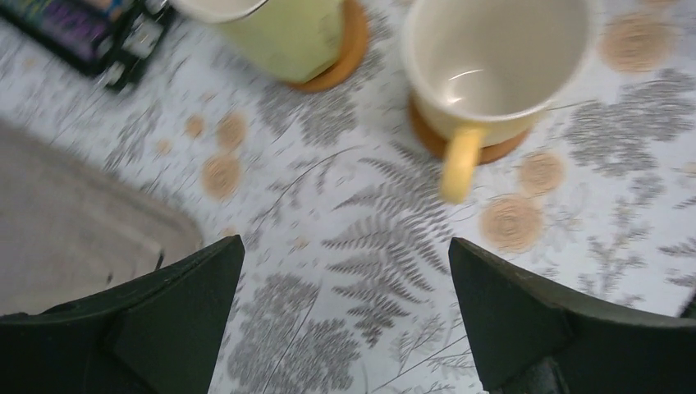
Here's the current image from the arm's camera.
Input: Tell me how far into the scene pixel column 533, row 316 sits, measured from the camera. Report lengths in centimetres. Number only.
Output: 8.1
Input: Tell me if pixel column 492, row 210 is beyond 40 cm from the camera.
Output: nope
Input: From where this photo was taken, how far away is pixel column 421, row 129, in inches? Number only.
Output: 10.3
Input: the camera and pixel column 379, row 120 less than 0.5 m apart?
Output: yep
